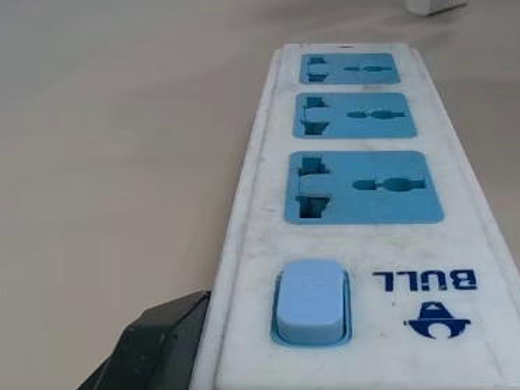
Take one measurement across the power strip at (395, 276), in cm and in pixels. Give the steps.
Physical span ≈ 5.5 cm
Edges: (212, 290), (516, 268)
Span in pixels = √((516 − 212)² + (290 − 268)²) = 305 px
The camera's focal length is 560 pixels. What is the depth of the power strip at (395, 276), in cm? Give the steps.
Depth = focal length × physical span ÷ span in pixels = 560 × 5.5 ÷ 305 = 10.1 cm
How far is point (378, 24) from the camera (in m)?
0.356
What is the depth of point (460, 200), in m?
0.121
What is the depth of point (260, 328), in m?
0.089
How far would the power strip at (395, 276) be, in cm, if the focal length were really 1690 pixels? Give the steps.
Depth = focal length × physical span ÷ span in pixels = 1690 × 5.5 ÷ 305 = 30.5 cm
